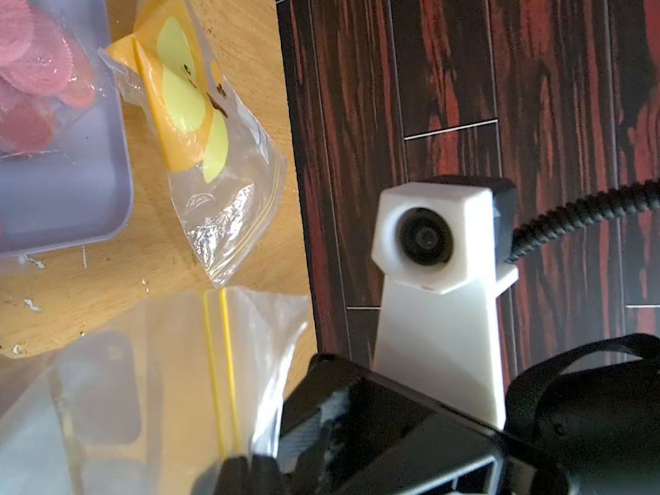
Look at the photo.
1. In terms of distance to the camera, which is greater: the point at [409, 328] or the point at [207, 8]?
point at [207, 8]
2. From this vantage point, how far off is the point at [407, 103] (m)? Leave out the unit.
0.600
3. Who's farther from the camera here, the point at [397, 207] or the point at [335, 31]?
point at [335, 31]
